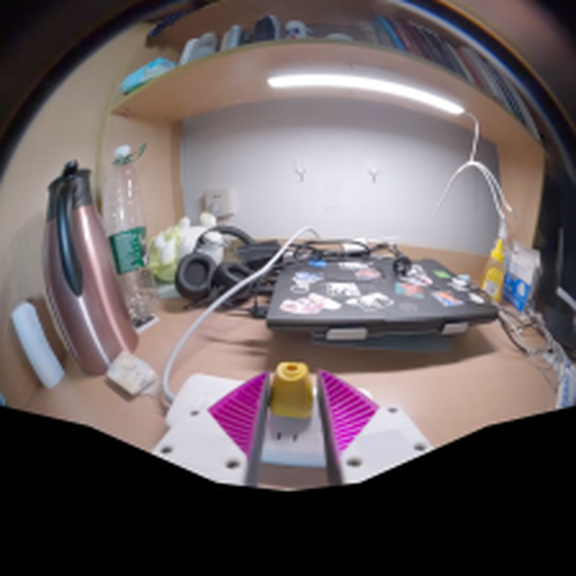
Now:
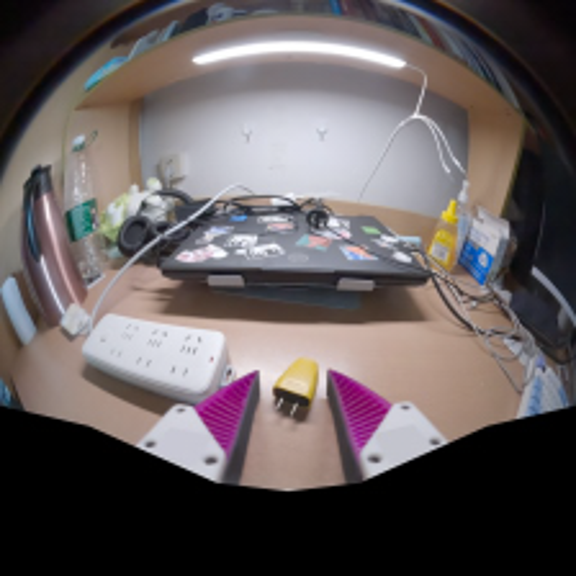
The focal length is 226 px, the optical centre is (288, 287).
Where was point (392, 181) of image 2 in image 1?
[436, 221]
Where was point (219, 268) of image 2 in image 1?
[341, 321]
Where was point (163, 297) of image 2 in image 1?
[255, 350]
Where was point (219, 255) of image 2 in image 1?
[332, 306]
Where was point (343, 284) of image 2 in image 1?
[447, 329]
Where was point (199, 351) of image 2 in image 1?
hidden
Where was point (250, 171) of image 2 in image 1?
[304, 211]
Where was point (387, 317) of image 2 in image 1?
[470, 353]
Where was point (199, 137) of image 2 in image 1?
[248, 172]
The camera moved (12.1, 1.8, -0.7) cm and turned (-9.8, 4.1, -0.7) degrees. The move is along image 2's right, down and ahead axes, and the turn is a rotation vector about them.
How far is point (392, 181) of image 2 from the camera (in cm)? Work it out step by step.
Same point in image 1: (436, 221)
Lens distortion: too large to triangulate
Depth by eye ≈ 58.9 cm
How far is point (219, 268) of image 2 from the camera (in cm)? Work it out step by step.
Same point in image 1: (341, 321)
Lens distortion: small
With the camera's turn undone = (341, 321) rotated by (9.8, -4.1, 0.7) degrees = (323, 282)
Shift in x = 323 - 219 = 104 px
Pixels from centre = 323 - 288 = 35 px
Depth = (focal length * move right - pixels from centre * move ahead) / shift = (226 * 12.1 - 35 * (-0.7)) / 104 = (2734.6 - (-24.5)) / 104 = 2759.1 / 104 = 26.5 cm
